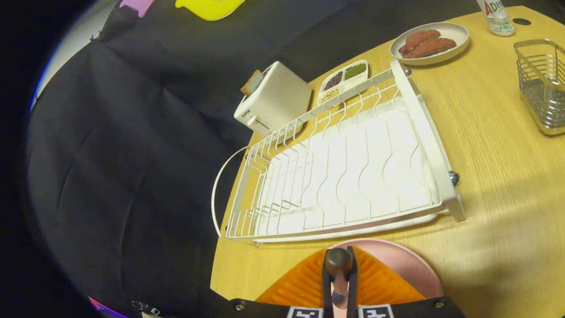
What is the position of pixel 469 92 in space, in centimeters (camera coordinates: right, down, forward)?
(27.0, -12.4, 21.6)

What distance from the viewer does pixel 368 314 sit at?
0.187ft

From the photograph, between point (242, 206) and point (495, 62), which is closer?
point (495, 62)

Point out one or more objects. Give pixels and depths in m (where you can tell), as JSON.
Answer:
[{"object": "pink plate", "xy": [411, 262], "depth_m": 0.163}, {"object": "bottle", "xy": [492, 4]}, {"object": "white wire dish rack", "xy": [342, 174]}, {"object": "wooden table", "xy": [524, 203]}, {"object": "white toaster", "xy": [273, 97], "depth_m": 0.489}, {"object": "wire basket", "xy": [552, 86]}]

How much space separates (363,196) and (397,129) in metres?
0.13

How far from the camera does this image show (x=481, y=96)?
196 millimetres

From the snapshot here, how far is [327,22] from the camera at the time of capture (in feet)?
1.73

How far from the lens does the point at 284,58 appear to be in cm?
67.4

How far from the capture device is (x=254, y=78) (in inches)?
21.76

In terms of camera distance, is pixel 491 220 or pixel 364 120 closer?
pixel 491 220

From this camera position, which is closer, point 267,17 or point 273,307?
point 273,307

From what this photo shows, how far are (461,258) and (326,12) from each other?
731mm

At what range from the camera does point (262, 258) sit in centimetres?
38.3

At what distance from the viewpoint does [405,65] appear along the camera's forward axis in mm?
368

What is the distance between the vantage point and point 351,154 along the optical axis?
13.14 inches

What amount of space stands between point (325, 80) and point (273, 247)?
0.52 m

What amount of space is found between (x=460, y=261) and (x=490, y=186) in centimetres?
9.8

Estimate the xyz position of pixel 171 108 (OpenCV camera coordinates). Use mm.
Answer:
(-552, -268, 907)
